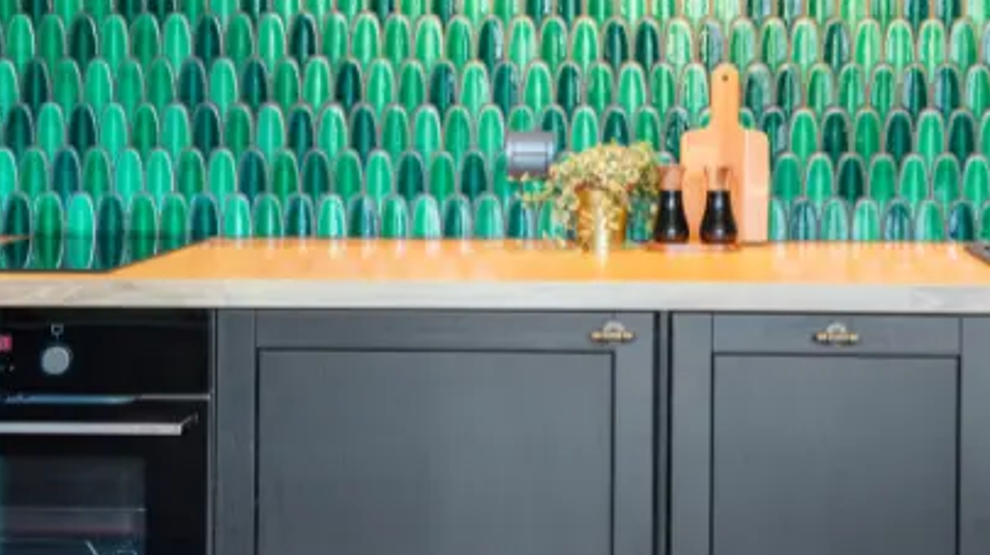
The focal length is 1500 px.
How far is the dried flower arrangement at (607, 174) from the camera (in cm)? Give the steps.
Endpoints: (520, 192), (658, 192)
True size ~ 24.5 cm
Size in the image = 658 - 520 = 138 px
Depth = focal length * true size / size in the image = 1500 * 24.5 / 138 = 266.3 cm
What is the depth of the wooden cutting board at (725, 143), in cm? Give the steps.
Endpoints: (738, 71), (738, 243)
True size ~ 32.1 cm
Size in the image = 243 - 71 = 172 px
Depth = focal length * true size / size in the image = 1500 * 32.1 / 172 = 279.9 cm
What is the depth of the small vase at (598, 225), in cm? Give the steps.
Endpoints: (599, 188), (599, 254)
True size ~ 11.6 cm
Size in the image = 254 - 188 = 66 px
Depth = focal length * true size / size in the image = 1500 * 11.6 / 66 = 263.6 cm
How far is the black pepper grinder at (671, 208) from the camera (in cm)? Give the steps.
Endpoints: (671, 162), (670, 244)
True size ~ 14.8 cm
Size in the image = sqrt((671 - 670)**2 + (244 - 162)**2) = 82 px
Depth = focal length * true size / size in the image = 1500 * 14.8 / 82 = 270.7 cm
